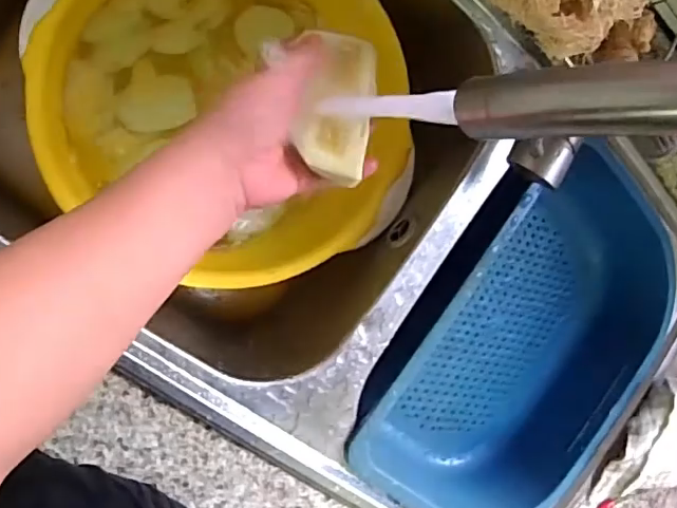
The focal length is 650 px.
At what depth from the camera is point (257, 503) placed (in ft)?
1.593

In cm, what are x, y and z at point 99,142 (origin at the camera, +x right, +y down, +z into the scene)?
(-19.3, -9.7, 50.8)

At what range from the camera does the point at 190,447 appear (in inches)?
18.14

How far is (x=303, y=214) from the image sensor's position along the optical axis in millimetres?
576

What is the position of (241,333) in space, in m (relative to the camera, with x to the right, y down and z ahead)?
(-0.089, 0.072, 0.583)

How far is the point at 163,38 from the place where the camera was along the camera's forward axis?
1.716 ft

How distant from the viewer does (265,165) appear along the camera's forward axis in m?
0.367

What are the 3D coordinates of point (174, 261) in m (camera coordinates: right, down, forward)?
(-0.084, 0.003, 0.327)

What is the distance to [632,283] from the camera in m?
0.641

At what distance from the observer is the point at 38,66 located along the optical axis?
1.434 ft

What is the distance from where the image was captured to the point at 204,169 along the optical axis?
33.1 cm

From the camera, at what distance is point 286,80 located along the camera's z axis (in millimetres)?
363
